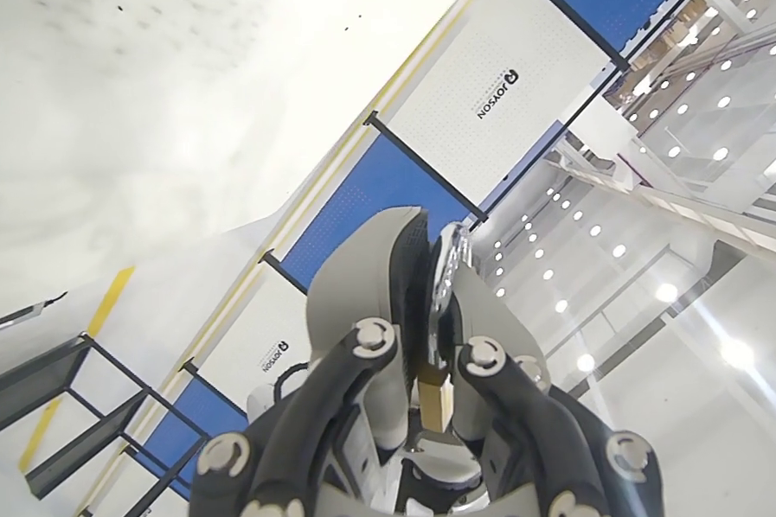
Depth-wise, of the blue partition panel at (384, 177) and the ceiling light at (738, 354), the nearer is the blue partition panel.
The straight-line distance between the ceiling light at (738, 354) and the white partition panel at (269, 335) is seven thousand two hundred forty-eight millimetres.
